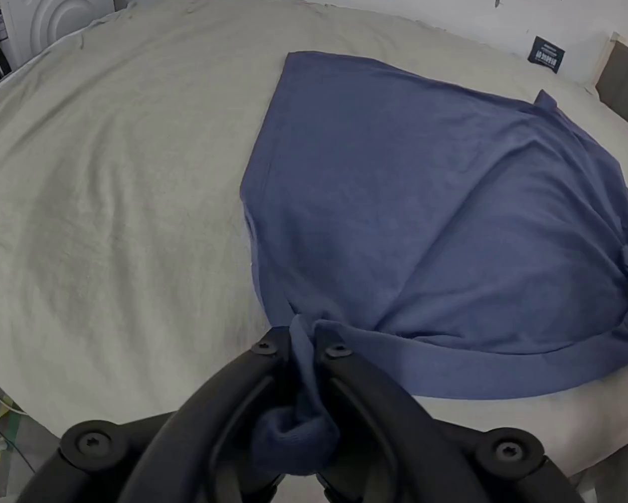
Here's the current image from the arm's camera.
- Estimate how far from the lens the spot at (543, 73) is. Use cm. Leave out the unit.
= 68.1
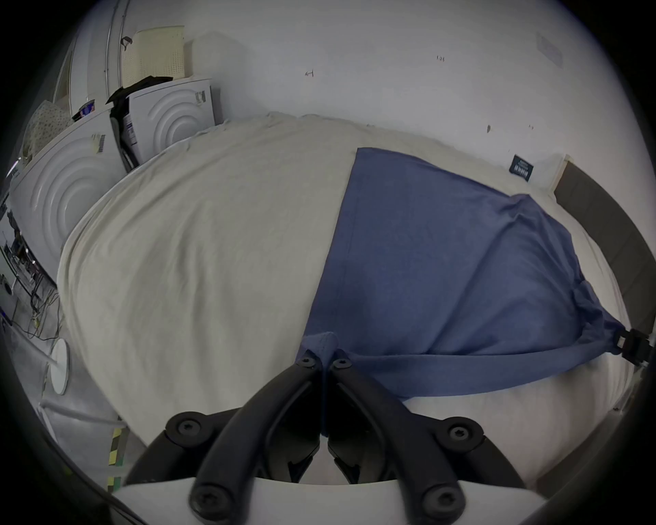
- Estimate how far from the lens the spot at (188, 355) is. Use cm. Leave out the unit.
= 11.5
